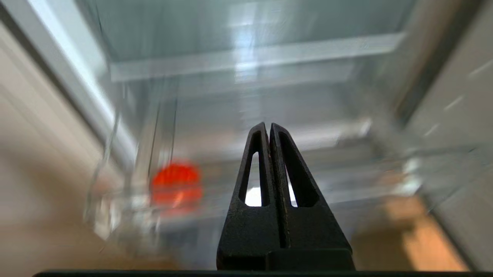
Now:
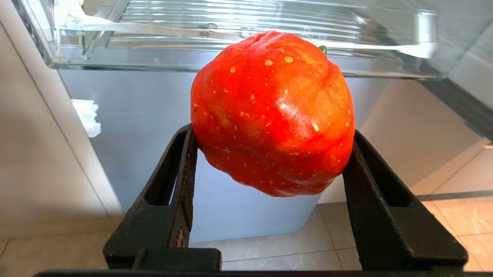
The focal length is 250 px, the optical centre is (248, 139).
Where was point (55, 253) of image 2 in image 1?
out of view
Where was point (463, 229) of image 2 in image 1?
out of view
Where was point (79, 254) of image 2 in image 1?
out of view
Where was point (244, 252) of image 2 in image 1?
out of view
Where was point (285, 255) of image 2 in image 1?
out of view
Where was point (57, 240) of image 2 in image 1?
out of view
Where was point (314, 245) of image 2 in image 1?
out of view
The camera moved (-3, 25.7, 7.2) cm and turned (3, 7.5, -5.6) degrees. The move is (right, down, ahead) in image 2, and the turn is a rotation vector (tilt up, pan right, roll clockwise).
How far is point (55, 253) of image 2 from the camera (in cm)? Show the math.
Match in image 1: out of view, so can't triangulate
Depth ≈ 86.9 cm
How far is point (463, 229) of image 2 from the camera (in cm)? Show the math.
Match in image 1: out of view, so can't triangulate
Depth ≈ 111.8 cm
